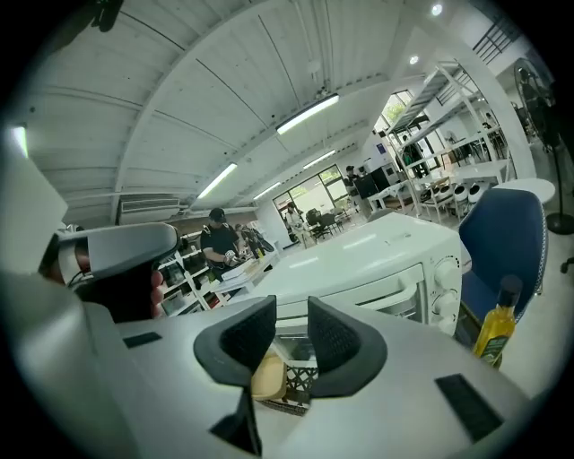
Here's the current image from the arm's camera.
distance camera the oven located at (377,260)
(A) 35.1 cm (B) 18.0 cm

(B)

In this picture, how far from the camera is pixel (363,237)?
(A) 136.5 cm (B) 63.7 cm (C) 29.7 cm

(C)

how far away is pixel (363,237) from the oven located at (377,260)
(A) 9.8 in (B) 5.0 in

(B)

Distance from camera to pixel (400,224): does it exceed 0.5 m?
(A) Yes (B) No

(B)

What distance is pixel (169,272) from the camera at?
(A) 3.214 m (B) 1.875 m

(B)

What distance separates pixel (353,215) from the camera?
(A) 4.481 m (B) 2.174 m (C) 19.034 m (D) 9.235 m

(A)

